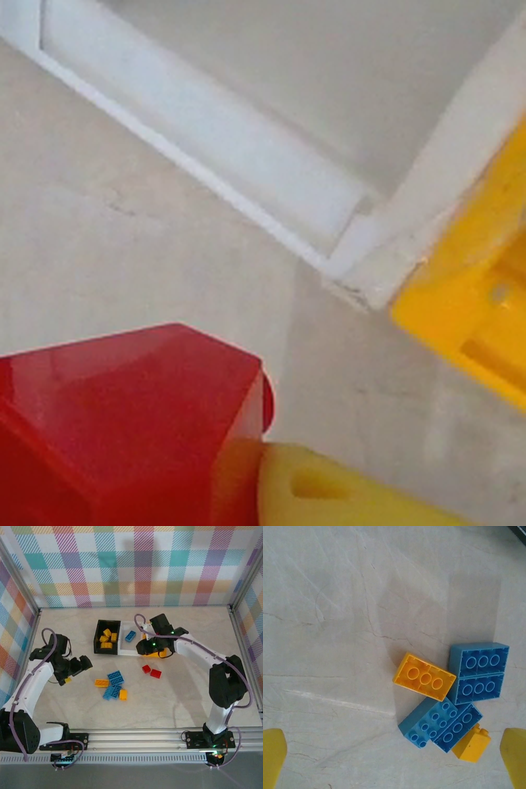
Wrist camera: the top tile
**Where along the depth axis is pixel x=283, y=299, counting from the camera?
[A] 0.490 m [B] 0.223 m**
B

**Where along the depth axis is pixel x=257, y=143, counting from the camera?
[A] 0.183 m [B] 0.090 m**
A

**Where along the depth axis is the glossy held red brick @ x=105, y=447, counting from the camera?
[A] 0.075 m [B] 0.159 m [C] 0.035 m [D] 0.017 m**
A

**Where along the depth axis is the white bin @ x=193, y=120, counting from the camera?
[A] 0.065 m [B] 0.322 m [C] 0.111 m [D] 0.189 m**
D

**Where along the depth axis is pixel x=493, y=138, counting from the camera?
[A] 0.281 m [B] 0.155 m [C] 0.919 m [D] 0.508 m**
B

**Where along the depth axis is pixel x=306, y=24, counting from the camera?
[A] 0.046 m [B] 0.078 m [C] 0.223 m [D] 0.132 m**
C

